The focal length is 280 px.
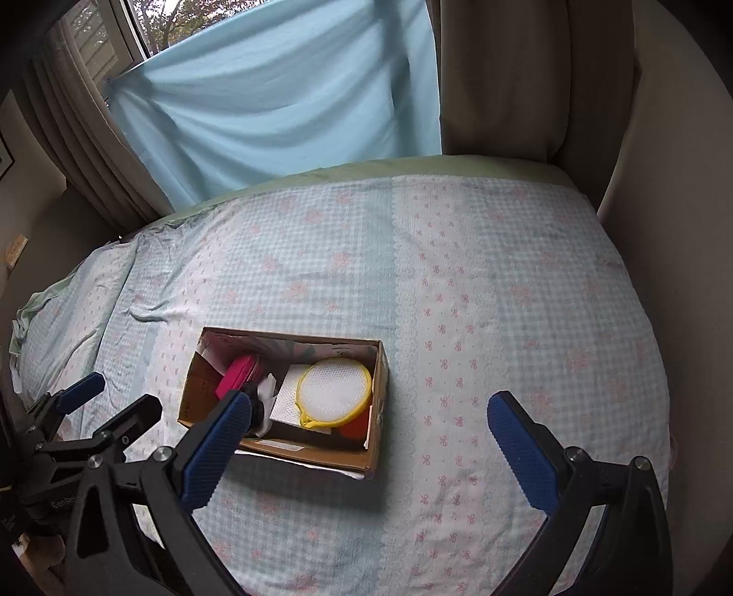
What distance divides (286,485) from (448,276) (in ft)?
1.527

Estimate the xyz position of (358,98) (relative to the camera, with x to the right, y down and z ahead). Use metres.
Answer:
(-0.025, -0.729, 0.748)

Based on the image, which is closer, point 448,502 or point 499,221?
point 448,502

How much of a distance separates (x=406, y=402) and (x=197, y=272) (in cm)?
63.5

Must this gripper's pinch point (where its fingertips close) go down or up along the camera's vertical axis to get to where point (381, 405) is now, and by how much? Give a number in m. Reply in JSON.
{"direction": "down", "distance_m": 0.088}

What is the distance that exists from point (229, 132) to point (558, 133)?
1.142 meters

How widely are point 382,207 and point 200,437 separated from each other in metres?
0.630

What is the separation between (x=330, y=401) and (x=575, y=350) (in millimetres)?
416

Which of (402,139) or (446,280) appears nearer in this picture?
(446,280)

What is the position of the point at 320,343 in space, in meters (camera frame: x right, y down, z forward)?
(-0.064, 0.041, 0.393)

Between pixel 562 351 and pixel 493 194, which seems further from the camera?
pixel 493 194

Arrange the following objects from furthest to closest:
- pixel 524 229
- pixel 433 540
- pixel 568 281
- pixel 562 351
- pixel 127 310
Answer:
pixel 127 310 → pixel 524 229 → pixel 568 281 → pixel 562 351 → pixel 433 540

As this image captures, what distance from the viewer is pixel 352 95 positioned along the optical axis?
2.410 ft

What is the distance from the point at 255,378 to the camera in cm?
43.3

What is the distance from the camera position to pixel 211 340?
45.0 cm

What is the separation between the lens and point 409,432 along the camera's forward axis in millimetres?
398

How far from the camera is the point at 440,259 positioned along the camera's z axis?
529mm

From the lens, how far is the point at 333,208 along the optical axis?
660 mm

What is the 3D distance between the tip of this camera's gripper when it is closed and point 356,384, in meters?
0.250

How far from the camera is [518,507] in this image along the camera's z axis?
296 millimetres

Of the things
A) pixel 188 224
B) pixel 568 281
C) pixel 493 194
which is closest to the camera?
pixel 568 281

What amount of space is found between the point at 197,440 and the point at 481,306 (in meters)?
0.477

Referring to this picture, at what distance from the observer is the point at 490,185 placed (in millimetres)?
604

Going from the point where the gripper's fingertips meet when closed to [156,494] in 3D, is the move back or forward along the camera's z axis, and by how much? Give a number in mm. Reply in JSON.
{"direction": "back", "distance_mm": 79}

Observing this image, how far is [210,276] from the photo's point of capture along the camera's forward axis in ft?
2.123

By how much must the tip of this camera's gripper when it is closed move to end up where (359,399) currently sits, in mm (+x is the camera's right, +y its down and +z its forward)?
(-10, 73, 224)

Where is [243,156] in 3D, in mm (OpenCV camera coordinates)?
(-505, -646, 942)
